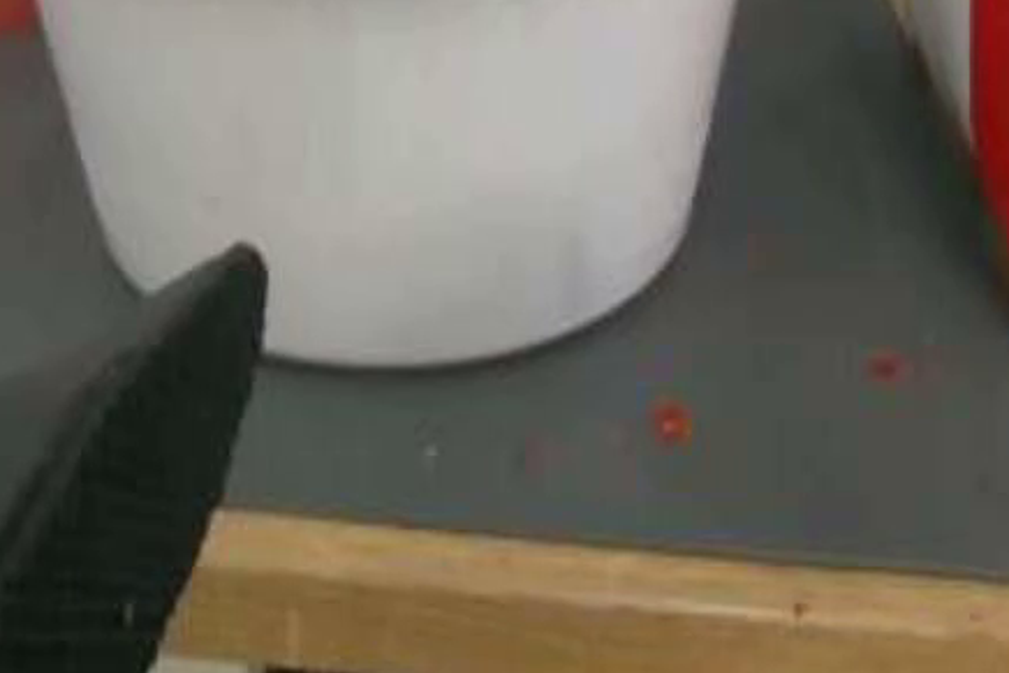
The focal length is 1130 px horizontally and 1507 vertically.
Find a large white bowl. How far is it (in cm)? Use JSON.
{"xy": [385, 8], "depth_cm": 24.9}
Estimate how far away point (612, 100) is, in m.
0.290
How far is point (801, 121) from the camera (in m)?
0.463
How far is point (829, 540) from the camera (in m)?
0.268
